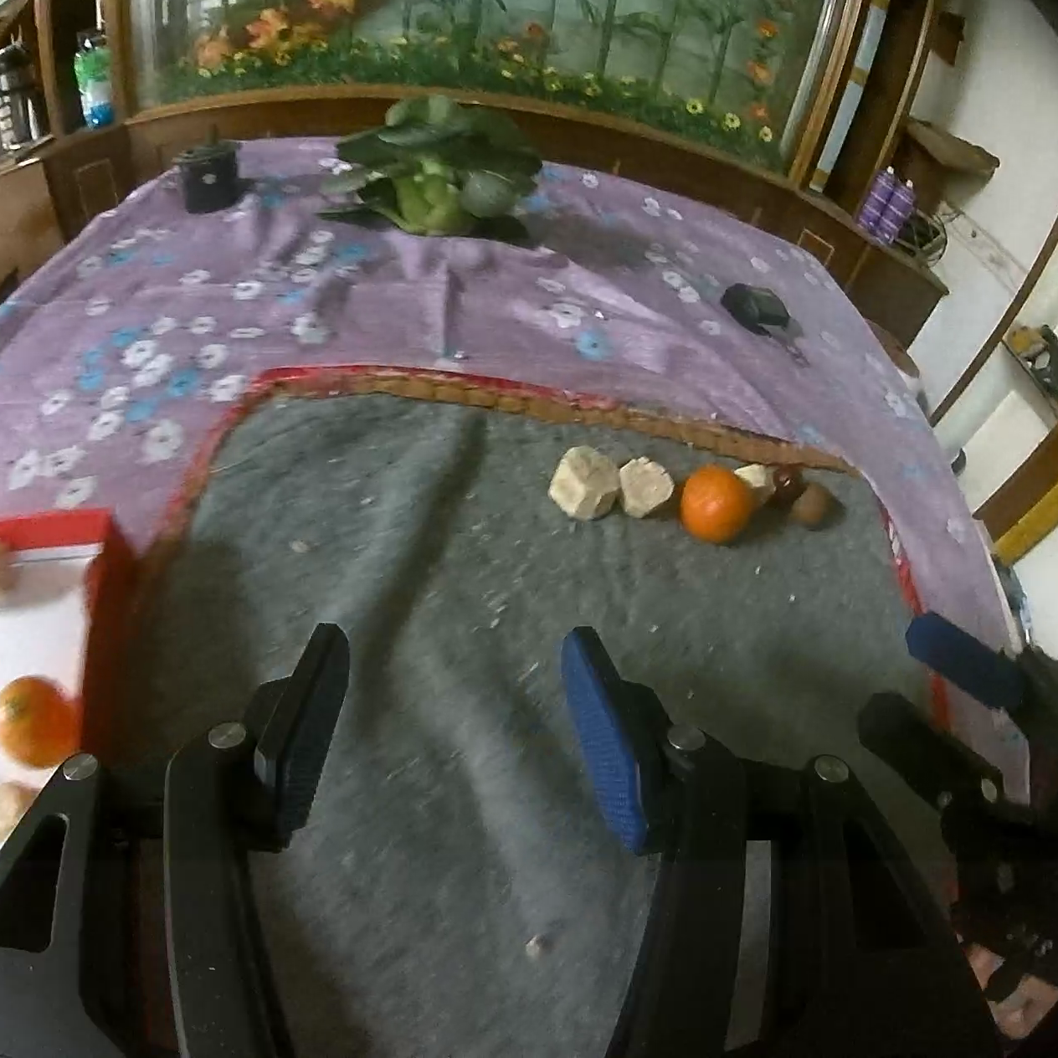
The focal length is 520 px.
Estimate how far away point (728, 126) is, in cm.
89.8
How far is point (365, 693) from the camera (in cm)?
16.8
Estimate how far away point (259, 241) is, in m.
0.348
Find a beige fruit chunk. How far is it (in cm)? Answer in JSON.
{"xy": [582, 485], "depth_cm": 21.0}
